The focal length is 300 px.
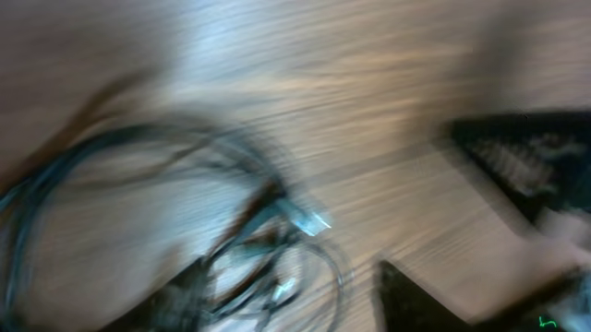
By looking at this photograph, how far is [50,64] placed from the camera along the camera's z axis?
0.420 ft

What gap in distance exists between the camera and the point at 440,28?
0.639 feet

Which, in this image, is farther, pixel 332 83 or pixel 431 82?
pixel 431 82

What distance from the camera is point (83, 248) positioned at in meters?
0.163

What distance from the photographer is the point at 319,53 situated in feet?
0.560

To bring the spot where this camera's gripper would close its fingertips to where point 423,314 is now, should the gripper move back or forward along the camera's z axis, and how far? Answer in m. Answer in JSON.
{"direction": "back", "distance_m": 0.026}

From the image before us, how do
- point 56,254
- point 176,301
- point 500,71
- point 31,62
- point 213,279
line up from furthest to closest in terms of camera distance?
point 500,71
point 213,279
point 56,254
point 31,62
point 176,301

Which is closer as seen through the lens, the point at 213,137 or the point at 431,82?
the point at 213,137

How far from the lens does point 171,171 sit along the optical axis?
0.165 m

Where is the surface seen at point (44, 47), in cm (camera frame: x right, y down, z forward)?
(-10.6, -5.0, 12.5)

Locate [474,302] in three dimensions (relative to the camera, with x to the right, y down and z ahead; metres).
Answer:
(0.214, 0.165, 0.358)

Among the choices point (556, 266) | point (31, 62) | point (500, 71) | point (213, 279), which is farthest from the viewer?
point (556, 266)

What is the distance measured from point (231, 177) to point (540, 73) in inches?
10.46

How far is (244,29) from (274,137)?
0.062 meters

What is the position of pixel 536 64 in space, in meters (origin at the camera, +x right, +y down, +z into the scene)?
(0.196, -0.084, 0.242)

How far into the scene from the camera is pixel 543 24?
0.747 ft

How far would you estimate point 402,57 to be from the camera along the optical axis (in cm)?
19.2

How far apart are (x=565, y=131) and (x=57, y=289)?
0.280 meters

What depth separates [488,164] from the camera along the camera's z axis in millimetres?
179

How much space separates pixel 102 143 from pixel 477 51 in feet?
0.809

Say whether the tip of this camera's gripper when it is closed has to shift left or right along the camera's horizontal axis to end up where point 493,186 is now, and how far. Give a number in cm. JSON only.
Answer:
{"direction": "right", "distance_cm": 11.8}

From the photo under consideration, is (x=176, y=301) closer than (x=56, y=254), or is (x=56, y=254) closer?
(x=176, y=301)

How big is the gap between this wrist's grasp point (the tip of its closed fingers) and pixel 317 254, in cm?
14.1

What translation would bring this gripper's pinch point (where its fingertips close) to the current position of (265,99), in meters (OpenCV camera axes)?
(-0.016, -0.072, 0.074)

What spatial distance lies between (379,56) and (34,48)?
0.570 feet

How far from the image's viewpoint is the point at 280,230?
0.684 ft

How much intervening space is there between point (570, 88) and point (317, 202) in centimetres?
26.0
